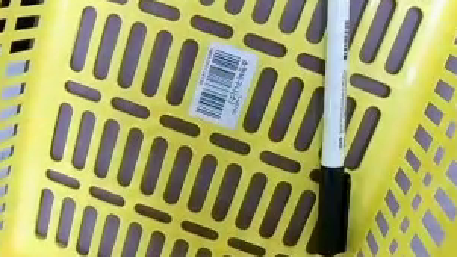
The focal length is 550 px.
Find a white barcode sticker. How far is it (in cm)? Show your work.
Location: (221, 83)
Endpoints: (211, 121), (235, 49)
Apparent size = √((235 - 211)² + (121 - 49)²) = 76 px
True size ≈ 3.8 cm
Distance = focal length × true size / apparent size = 550 × 3.8 / 76 = 27.5 cm
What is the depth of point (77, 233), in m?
0.313
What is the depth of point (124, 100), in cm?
27.9
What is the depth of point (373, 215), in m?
0.278
